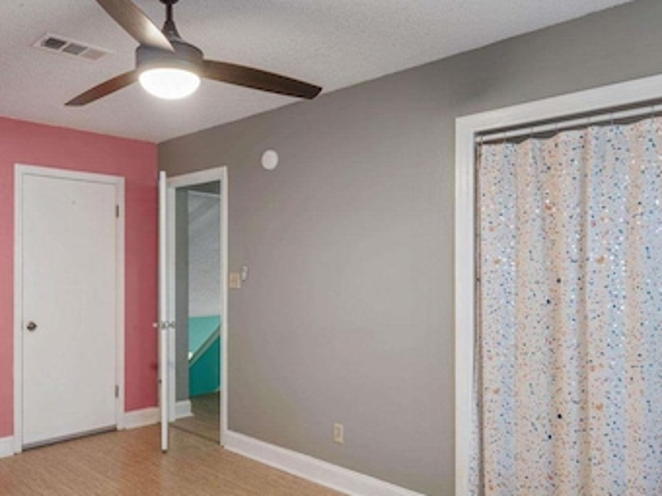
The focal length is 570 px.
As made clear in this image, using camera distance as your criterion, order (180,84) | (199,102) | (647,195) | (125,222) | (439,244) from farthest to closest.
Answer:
(125,222), (199,102), (439,244), (647,195), (180,84)

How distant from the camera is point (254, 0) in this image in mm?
2436

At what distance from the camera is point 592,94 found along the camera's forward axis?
107 inches

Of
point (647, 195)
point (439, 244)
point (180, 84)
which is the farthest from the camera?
point (439, 244)

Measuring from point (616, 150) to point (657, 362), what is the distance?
919 millimetres

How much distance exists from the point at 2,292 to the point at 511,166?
349 cm

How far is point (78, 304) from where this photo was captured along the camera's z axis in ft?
14.4

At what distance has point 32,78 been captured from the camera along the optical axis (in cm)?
320

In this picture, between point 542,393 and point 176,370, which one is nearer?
point 542,393

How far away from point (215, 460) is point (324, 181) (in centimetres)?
213

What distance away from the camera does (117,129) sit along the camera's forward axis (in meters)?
4.49

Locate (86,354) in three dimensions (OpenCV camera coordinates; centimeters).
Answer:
(-201, 88, 442)

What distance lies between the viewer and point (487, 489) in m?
2.99

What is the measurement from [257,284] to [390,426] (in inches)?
56.1

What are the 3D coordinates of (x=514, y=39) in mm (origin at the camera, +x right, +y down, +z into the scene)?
(871, -1012, 2985)

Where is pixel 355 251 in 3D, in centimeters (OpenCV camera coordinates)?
(13, 3, 355)

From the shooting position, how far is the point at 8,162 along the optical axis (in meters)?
3.98

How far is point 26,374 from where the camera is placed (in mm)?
4023

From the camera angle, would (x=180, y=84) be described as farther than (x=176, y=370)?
No

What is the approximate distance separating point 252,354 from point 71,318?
1524 mm

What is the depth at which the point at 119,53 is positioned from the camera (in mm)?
2915

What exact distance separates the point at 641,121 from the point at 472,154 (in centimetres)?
74

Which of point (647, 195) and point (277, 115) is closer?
point (647, 195)
